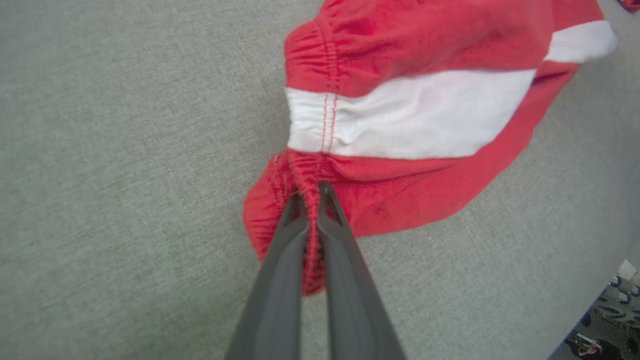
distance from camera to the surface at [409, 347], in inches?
approximately 4.9 inches
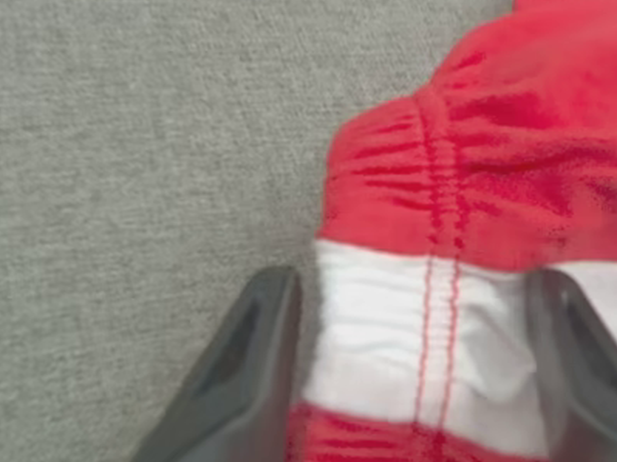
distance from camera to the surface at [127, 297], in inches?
approximately 5.9 inches
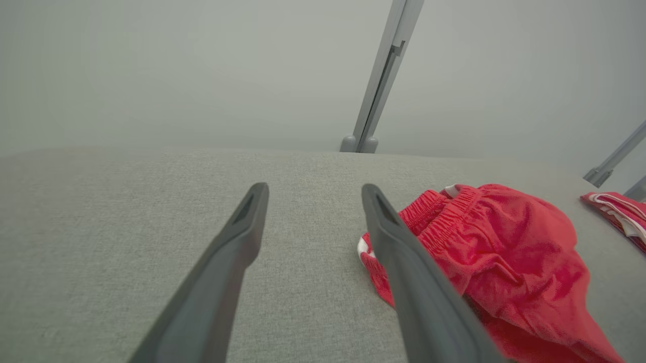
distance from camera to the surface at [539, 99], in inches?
approximately 29.3 inches
